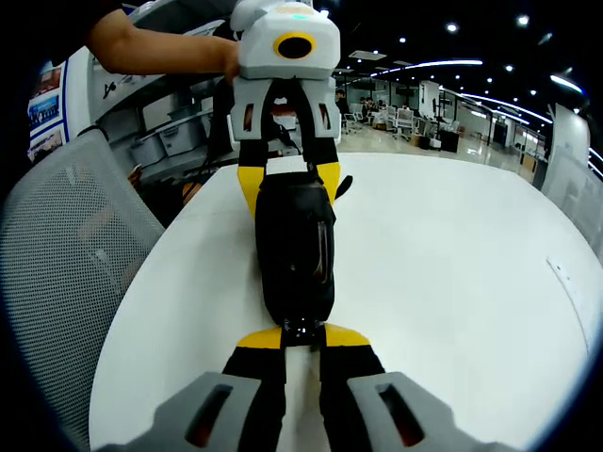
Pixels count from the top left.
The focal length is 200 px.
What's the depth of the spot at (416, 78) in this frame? 388.2 centimeters
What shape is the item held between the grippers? Elongated with rounded corners
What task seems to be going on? Two grippers are holding a black item between them, perhaps to pass it from one to the other.
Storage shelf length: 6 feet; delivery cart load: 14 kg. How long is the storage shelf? 6 feet
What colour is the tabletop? The tabletop is white.
